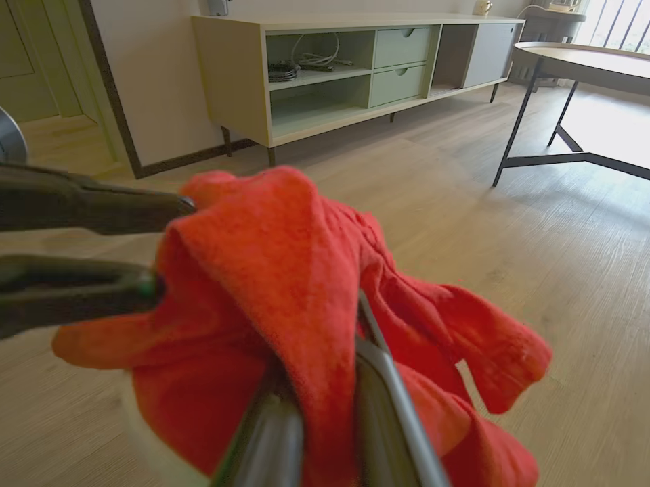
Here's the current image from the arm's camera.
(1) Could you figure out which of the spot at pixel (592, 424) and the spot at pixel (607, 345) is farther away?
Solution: The spot at pixel (607, 345)
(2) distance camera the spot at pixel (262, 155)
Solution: 1518 mm
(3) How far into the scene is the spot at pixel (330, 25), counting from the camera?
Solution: 1189 mm
